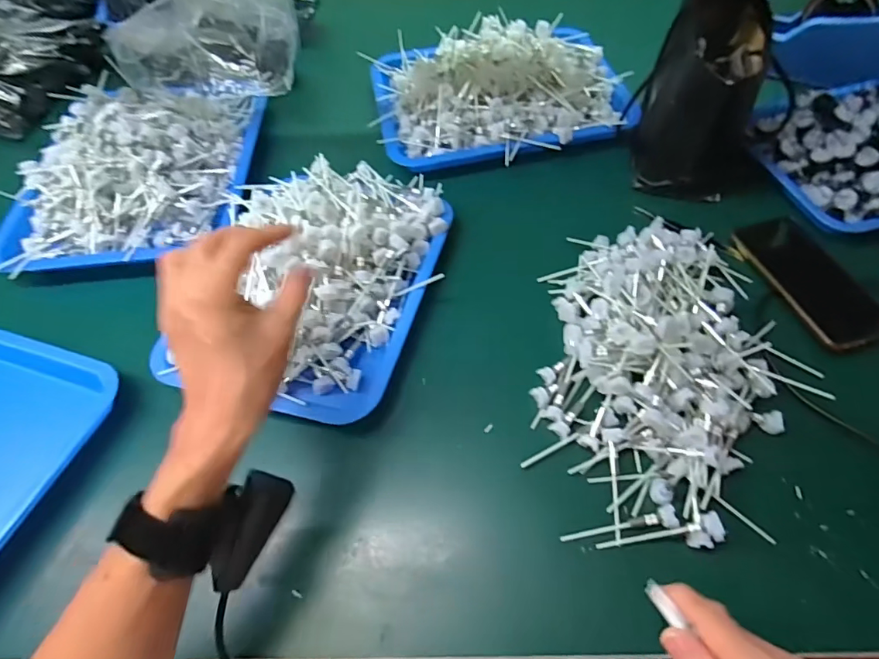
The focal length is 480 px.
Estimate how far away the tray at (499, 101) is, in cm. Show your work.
Edges: (382, 139), (622, 77)
Actual size ≈ 32.5 cm
Size in the image = √((622 − 382)² + (139 − 77)²) = 248 px
Distance from the camera = focal length × actual size ÷ size in the image = 480 × 32.5 ÷ 248 = 62.9 cm
